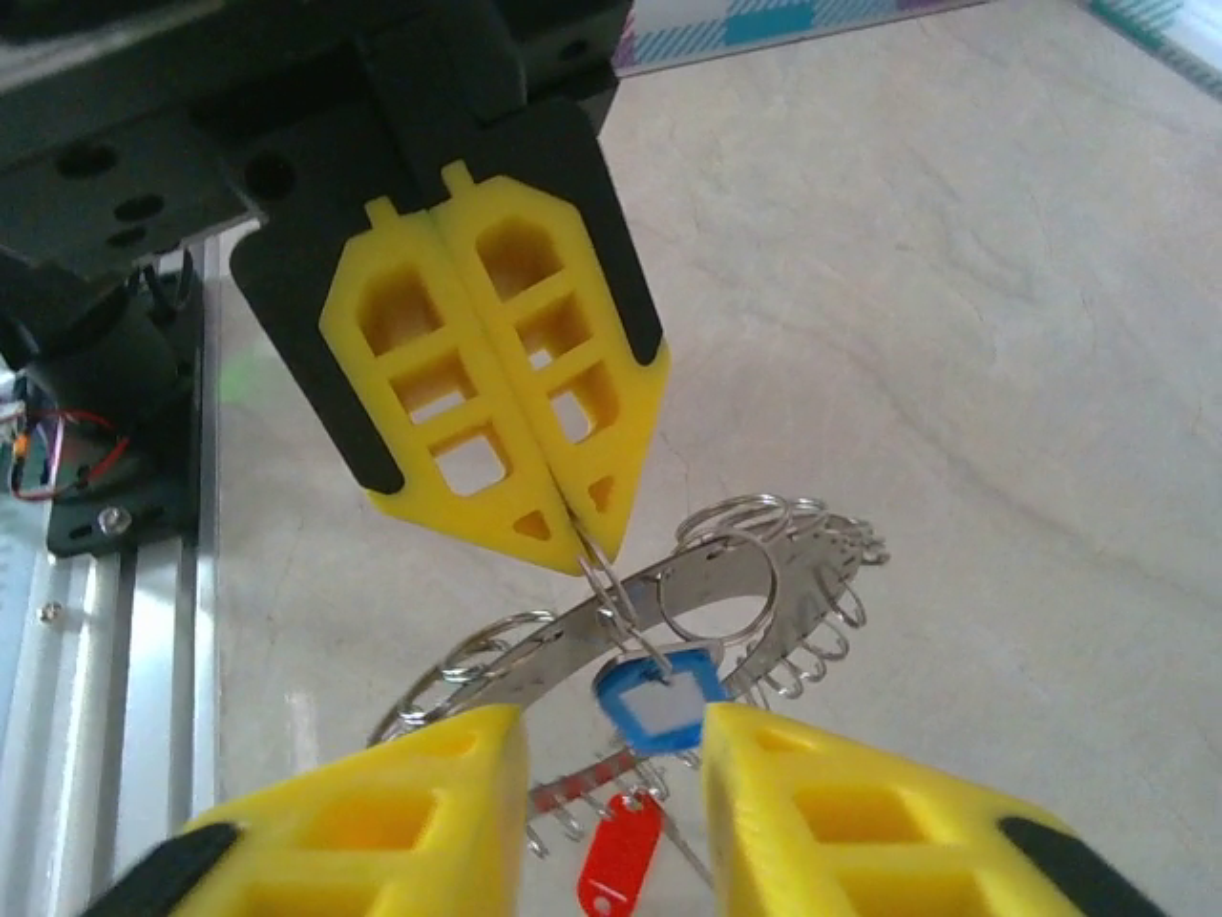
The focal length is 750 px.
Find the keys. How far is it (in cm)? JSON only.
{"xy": [764, 558], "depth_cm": 14.4}
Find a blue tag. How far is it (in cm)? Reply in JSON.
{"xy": [653, 705], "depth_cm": 13.5}
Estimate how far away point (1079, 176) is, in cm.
49.4
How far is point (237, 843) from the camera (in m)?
0.061
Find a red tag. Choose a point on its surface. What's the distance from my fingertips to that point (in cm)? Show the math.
Where the fingertips would meet: pixel (614, 744), depth ≈ 9.3 cm
Red tag: pixel (615, 866), depth ≈ 27.3 cm
Forward = object depth - fingertip depth = 27.3 - 9.3 = 18.0 cm
Right of the fingertips ≈ 0.3 cm
Down from the fingertips ≈ 11.3 cm
Distance = sqrt(forward^2 + right^2 + down^2) = sqrt(18.0^2 + 0.3^2 + 11.3^2) = 21.3 cm
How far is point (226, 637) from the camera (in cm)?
34.0
